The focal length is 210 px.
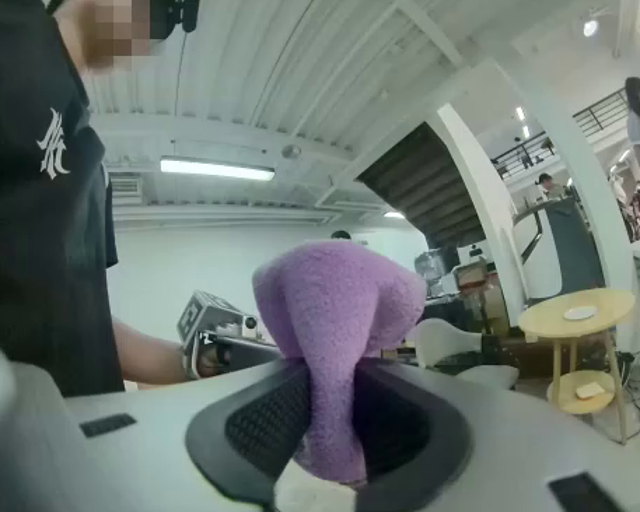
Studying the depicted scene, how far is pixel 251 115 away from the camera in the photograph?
6.044ft

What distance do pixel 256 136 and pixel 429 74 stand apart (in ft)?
5.892

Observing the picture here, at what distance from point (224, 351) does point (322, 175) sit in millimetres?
2978

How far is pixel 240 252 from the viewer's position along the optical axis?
3114 millimetres

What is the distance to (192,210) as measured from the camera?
2.677 meters

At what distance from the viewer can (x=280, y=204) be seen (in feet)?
11.333

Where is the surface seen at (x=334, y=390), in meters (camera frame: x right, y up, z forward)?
(0.006, -0.067, 0.095)

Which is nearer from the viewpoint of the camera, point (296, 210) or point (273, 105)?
point (273, 105)

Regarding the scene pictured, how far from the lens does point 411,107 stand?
1.718 metres

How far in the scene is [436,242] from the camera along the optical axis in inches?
135.59

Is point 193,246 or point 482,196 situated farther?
point 193,246

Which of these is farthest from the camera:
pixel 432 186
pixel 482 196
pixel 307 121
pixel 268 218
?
pixel 268 218

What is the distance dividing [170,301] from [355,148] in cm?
311.8

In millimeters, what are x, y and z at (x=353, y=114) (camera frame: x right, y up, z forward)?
(343, 1511, 1994)

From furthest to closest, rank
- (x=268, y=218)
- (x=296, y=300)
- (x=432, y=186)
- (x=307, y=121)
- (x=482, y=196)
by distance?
1. (x=268, y=218)
2. (x=432, y=186)
3. (x=307, y=121)
4. (x=482, y=196)
5. (x=296, y=300)

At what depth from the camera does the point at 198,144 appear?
6.524 feet

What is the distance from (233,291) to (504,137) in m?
6.804

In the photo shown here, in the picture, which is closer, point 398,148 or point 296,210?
point 398,148

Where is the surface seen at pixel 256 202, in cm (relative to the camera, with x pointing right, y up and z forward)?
(-99.5, 84.5, 324.3)

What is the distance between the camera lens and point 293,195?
10.713 ft

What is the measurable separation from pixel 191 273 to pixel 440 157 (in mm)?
3601

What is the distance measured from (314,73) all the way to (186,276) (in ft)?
9.318

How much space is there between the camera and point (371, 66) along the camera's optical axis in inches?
57.45
